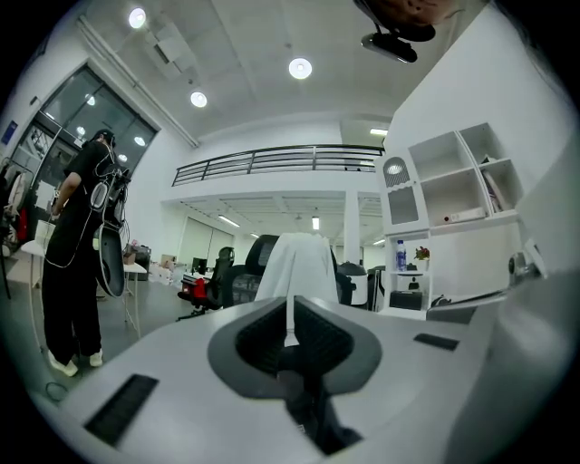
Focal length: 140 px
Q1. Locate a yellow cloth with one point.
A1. This image doesn't seem to have a yellow cloth in it.

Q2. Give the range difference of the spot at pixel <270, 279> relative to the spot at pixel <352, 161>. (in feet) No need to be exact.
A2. Approx. -8 feet.

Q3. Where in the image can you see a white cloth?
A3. <294, 264>

